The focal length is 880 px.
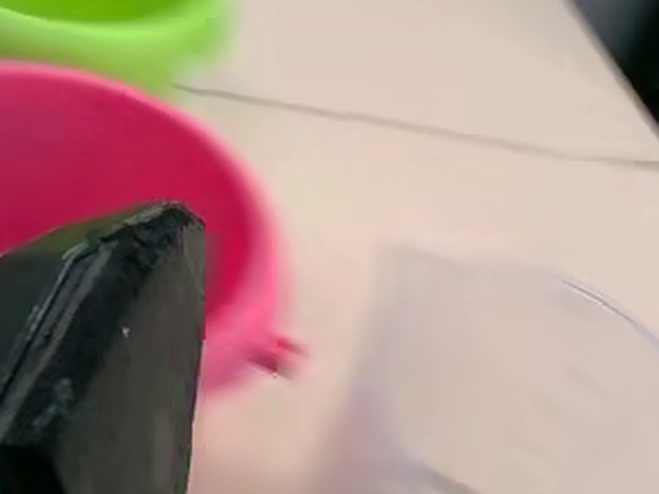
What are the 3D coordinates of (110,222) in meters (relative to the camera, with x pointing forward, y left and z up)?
(0.086, 0.021, 0.002)

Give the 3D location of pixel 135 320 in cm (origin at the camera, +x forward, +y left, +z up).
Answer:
(7.2, 1.5, -0.6)

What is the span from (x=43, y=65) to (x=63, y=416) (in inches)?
7.05

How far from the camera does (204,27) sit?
280 mm

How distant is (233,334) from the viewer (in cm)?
19.8

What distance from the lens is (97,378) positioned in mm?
64

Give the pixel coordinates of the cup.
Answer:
(537, 468)

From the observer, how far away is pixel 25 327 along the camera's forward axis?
66 mm

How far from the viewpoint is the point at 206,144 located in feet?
0.738

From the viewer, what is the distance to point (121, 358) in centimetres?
6.8

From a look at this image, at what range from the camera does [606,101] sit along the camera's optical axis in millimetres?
541

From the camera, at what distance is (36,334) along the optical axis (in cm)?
6.6
